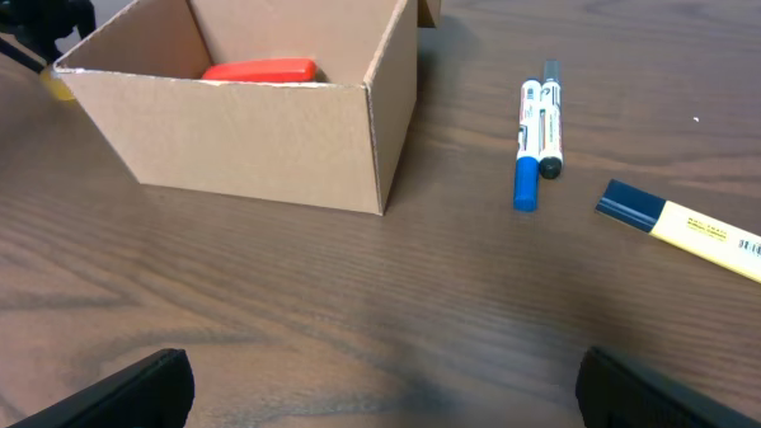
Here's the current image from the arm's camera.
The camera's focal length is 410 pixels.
**Question:** A gripper sweeps horizontally across the image from the right edge to the left edge. Which does it pass first, the highlighter at 746,253 or the blue-capped marker at 526,178?
A. the highlighter
B. the blue-capped marker
**Answer:** A. the highlighter

**Question:** After a pan to centre the highlighter at 746,253 that goes twice as far as needed, on which side of centre does the highlighter at 746,253 end up, left or right?
A. right
B. left
**Answer:** B. left

**Question:** If the gripper and the blue-capped marker at 526,178 were listed in the camera's left-to-right order, would the blue-capped marker at 526,178 come first?
A. no
B. yes
**Answer:** A. no

